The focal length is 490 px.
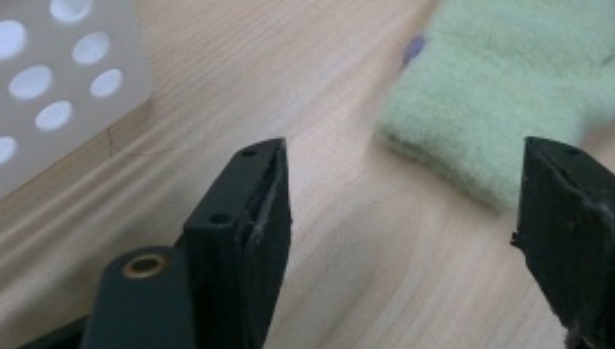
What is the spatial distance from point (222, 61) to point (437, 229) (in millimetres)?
91

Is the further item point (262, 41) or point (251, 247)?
point (262, 41)

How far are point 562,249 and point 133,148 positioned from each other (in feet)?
0.401

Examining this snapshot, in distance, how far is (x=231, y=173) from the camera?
0.085 metres

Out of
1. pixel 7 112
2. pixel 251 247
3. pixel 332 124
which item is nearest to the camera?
pixel 251 247

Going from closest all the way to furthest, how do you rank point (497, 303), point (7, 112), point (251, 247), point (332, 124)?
point (251, 247), point (7, 112), point (497, 303), point (332, 124)

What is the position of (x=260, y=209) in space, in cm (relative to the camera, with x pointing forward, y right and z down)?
(8.0, -0.7, 0.5)

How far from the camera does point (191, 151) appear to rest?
0.154 meters

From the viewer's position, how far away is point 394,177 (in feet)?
0.511

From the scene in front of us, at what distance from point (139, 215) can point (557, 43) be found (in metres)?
0.150

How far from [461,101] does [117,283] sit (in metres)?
0.119

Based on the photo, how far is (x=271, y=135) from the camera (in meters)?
0.159

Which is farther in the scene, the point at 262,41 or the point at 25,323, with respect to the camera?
the point at 262,41

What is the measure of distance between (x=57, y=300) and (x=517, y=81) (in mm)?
151

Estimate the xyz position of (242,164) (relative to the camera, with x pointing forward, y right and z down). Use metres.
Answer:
(0.089, -0.011, -0.002)

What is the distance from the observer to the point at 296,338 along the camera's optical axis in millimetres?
134

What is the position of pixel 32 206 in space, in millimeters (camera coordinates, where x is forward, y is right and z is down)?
(143, -74, 8)

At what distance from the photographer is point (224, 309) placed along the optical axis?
2.84 inches

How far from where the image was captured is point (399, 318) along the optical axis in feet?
0.451

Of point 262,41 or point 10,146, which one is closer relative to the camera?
point 10,146

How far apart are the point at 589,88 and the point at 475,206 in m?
0.061

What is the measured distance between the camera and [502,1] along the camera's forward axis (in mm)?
171

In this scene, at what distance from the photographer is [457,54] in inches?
6.34
